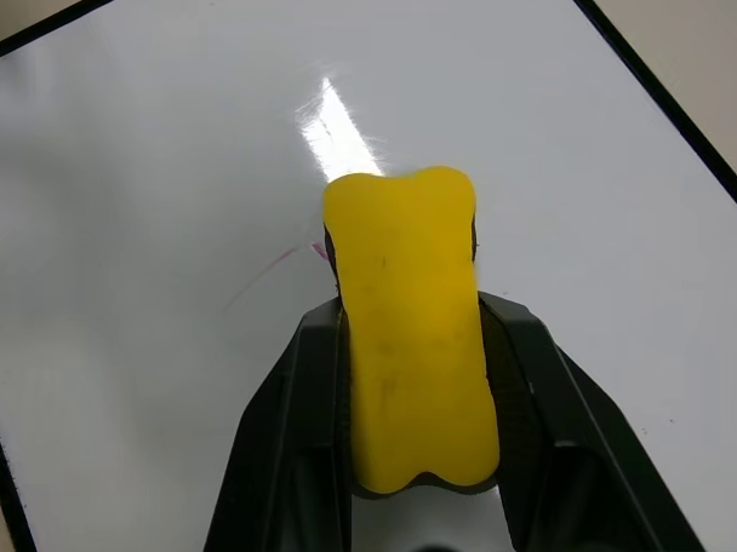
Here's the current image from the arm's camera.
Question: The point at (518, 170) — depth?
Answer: 13.2 centimetres

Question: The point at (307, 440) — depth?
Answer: 6.2 centimetres

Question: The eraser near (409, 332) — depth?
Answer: 8.5 centimetres

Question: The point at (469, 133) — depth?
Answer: 13.5 centimetres

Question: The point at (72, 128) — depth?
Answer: 13.5 centimetres

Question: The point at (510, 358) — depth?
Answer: 7.4 centimetres

